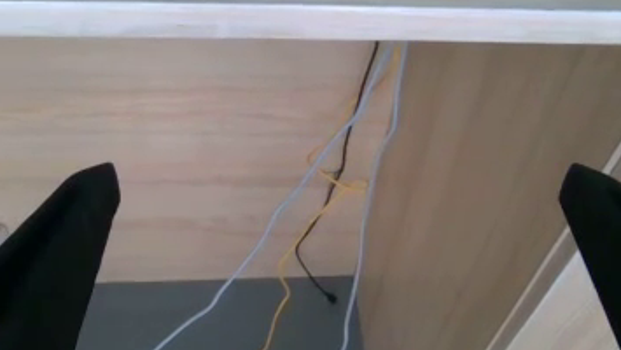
Query: closer to camera: the spot at pixel column 488, row 149 or the spot at pixel column 357, row 347?
A. the spot at pixel column 488, row 149
B. the spot at pixel column 357, row 347
Result: A.
Query: what is distance of the spot at pixel column 272, row 90 to the camera
A. 89.4 cm
B. 135.1 cm
Result: A.
Query: Determine whether the spot at pixel column 371, row 91 is positioned at a distance of less than 200 cm from the camera.
A. No
B. Yes
Result: B.
